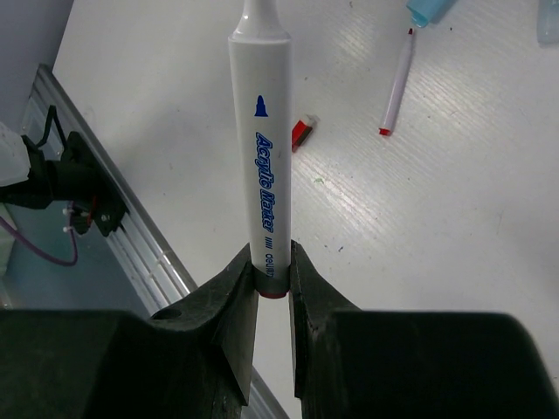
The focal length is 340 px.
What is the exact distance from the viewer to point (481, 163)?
25.8 cm

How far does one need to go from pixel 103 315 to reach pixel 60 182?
0.561 metres

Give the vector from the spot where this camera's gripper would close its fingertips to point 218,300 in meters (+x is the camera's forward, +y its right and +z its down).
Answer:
(-0.065, -0.011, 0.004)

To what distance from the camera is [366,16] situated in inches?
11.94

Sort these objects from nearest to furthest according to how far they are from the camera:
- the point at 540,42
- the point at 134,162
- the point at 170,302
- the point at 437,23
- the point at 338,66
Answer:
1. the point at 540,42
2. the point at 437,23
3. the point at 338,66
4. the point at 170,302
5. the point at 134,162

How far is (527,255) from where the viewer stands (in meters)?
0.244

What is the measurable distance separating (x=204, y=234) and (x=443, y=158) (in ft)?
0.934

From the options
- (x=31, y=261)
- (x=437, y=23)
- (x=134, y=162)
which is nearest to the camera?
(x=437, y=23)

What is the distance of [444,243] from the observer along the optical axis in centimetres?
27.5

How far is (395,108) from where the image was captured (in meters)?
0.289

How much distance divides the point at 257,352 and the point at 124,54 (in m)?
0.464

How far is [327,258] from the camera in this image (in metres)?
0.334

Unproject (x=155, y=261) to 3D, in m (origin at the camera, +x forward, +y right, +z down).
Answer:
(0.482, -0.184, 0.076)

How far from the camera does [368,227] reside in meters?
0.310

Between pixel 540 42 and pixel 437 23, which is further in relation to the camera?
pixel 437 23

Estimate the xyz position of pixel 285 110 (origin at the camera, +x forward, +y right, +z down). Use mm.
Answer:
(78, 0, -22)

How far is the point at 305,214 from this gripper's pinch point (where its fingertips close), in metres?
0.199

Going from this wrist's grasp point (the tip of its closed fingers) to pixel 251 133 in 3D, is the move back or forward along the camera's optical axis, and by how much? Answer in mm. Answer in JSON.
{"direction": "back", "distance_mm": 69}

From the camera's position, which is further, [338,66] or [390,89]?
[338,66]

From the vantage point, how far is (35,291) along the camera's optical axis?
0.718 m

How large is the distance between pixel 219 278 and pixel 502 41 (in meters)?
0.271

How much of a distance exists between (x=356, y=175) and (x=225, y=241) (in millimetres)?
180

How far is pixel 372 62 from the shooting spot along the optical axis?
0.302 meters

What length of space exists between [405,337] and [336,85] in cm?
31.9

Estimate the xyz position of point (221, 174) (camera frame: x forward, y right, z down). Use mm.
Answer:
(409, -77, -40)

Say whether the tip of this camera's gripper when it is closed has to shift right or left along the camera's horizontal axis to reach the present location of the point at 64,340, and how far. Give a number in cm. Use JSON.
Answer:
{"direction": "left", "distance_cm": 1.6}

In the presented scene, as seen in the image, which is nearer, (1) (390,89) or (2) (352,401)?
(2) (352,401)
